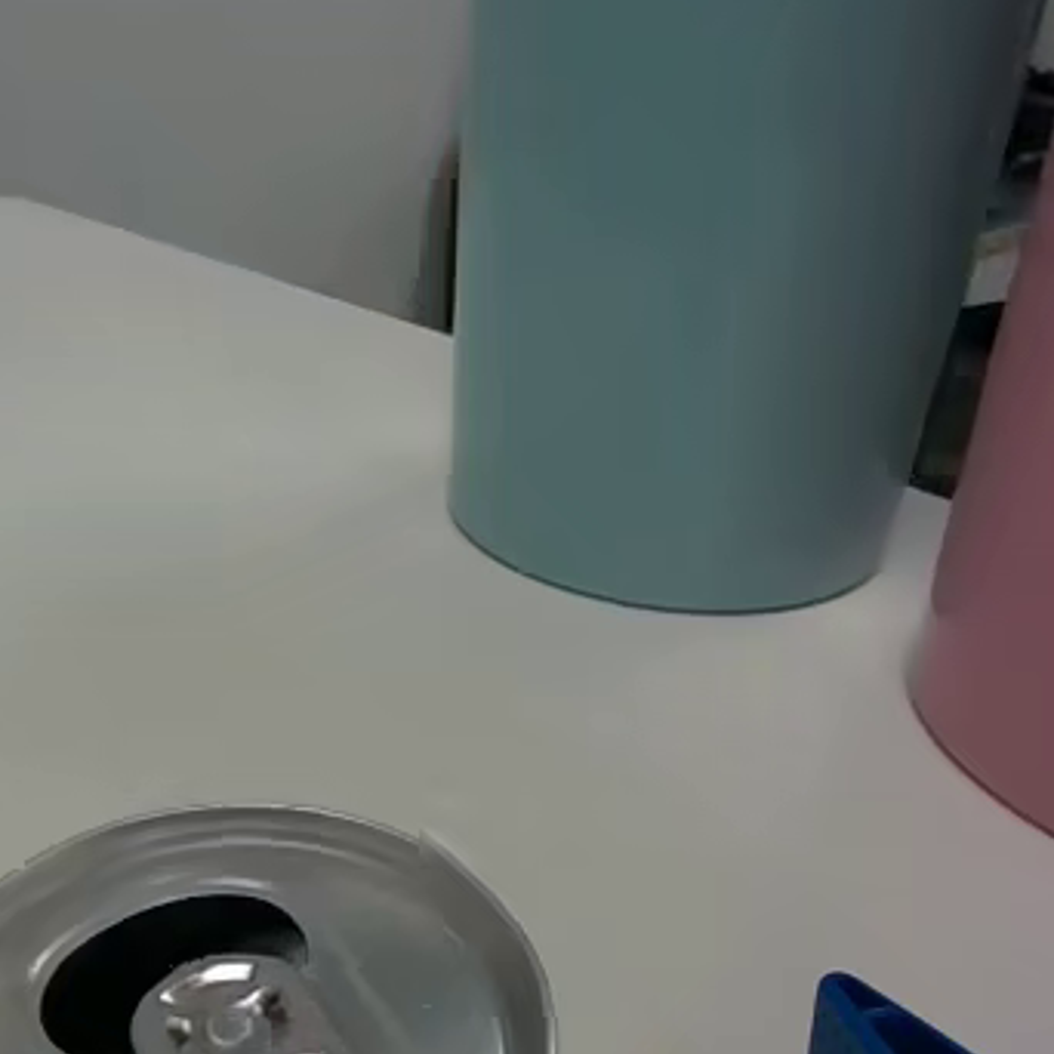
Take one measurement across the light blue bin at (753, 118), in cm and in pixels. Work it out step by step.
Physical size: about 14.4 cm
Opposite edges: (465, 139), (1004, 153)
Size in pixels = sqrt((1004 - 465)^2 + (153 - 139)^2) = 539 px
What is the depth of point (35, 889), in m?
0.111
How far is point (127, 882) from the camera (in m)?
0.111
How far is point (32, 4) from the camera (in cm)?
130.3
